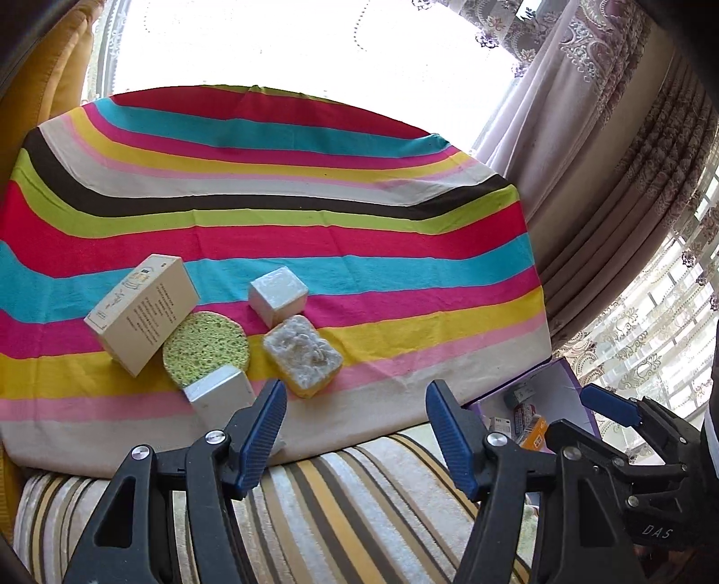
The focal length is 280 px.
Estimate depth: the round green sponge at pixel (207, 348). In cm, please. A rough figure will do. 21 centimetres
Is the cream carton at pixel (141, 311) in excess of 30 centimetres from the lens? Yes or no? no
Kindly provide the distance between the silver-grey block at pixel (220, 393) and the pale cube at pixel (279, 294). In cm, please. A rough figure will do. 11 centimetres
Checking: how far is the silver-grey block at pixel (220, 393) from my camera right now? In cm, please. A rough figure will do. 16 centimetres
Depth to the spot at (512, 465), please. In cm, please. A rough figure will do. 6 centimetres
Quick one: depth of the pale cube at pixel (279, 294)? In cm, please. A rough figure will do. 24 centimetres
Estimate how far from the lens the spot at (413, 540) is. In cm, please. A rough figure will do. 12 centimetres
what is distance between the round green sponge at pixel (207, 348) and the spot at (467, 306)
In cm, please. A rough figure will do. 35 centimetres
